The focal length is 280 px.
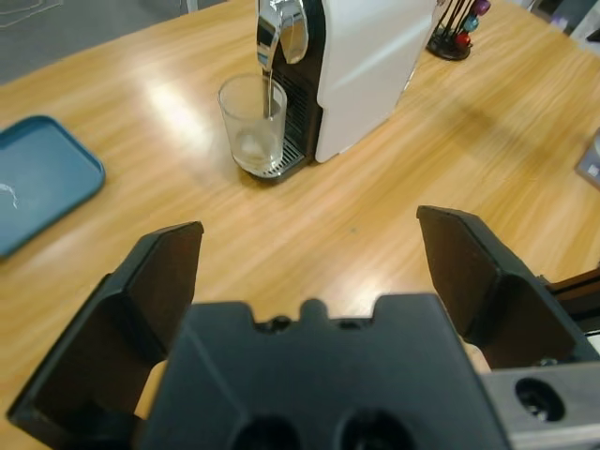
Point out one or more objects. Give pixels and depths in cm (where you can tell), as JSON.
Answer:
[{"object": "silver spout", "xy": [278, 33], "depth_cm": 24.6}, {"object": "glass", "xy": [253, 122]}]

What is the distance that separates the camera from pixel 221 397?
0.04 meters

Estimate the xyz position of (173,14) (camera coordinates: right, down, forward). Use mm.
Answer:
(-843, -1456, 1744)

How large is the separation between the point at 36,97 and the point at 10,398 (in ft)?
1.35

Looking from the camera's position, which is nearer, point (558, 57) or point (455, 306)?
point (455, 306)

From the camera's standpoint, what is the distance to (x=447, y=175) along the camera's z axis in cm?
42.8

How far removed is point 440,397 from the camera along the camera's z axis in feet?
0.14

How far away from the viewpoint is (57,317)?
0.935 feet

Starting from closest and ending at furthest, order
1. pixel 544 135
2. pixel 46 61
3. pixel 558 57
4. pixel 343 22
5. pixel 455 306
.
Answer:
pixel 455 306
pixel 343 22
pixel 544 135
pixel 558 57
pixel 46 61

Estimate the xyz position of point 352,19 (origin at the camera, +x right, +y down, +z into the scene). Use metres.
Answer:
(0.040, -0.194, 0.240)

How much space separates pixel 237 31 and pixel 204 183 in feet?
1.13

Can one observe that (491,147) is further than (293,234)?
Yes

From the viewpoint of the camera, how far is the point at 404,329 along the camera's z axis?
0.05 meters

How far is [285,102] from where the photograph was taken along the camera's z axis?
0.959 feet

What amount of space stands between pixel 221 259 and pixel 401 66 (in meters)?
0.34

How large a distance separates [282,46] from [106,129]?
28.7 centimetres

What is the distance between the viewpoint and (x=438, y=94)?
51.0cm

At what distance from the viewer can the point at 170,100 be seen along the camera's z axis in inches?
16.72
